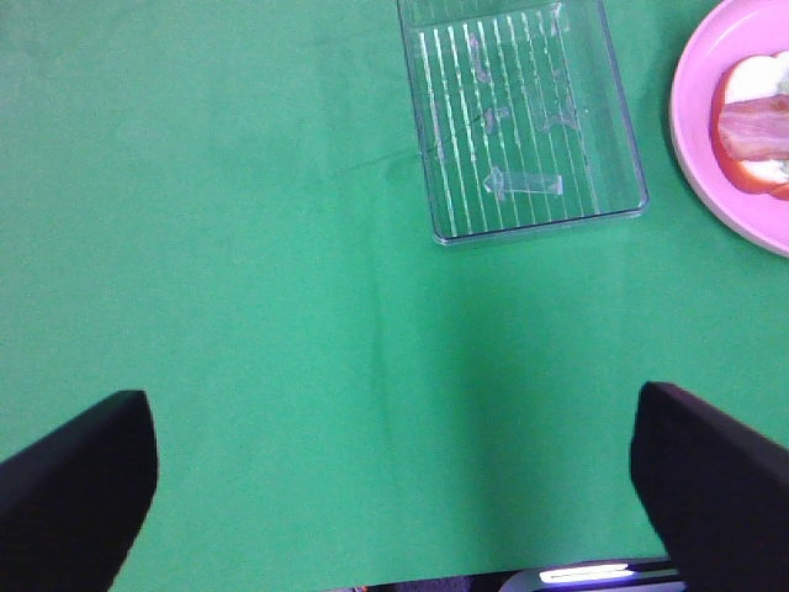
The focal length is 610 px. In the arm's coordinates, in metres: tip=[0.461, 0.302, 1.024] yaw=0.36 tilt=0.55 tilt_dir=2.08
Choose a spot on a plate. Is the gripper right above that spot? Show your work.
Plate: pixel (741, 30)
Going straight down, the gripper lands at: (419, 393)
Error right in the image ≈ 0.223 m
Error up in the image ≈ 0.252 m
Image right, in the arm's axes = (cos(yaw), sin(yaw)) = (cos(0.36), sin(0.36)) = (0.936, 0.352)
Image up, in the arm's axes = (-sin(yaw), cos(yaw)) = (-0.352, 0.936)
Move = error right × image right + error up × image up = 0.223 × (0.936, 0.352) + 0.252 × (-0.352, 0.936) = (0.120, 0.314) m
Target = tip + move = (0.461, 0.302) + (0.120, 0.314) = (0.581, 0.616) m
Distance to move = √(0.120² + 0.314²) = 0.336 m
Lined up (within 0.02 m)? 0.336 ≥ 0.02, so no
